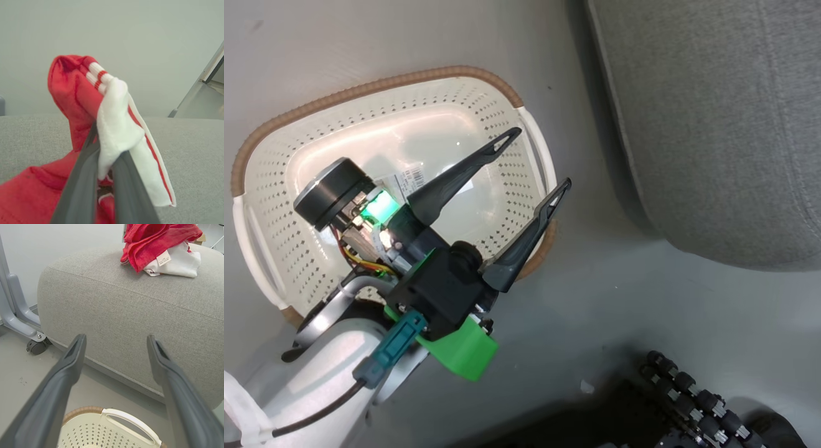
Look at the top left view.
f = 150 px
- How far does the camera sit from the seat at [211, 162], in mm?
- Somewhere near 389 mm.
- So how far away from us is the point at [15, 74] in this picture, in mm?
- The point at [15, 74] sits about 474 mm away.
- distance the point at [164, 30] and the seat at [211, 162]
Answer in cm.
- Best guess: 50.7 cm.
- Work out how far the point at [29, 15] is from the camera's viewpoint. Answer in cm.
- Roughly 39.8 cm from the viewpoint.
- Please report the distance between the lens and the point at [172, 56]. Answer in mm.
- It's 731 mm away.
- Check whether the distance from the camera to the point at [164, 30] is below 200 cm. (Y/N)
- Y.
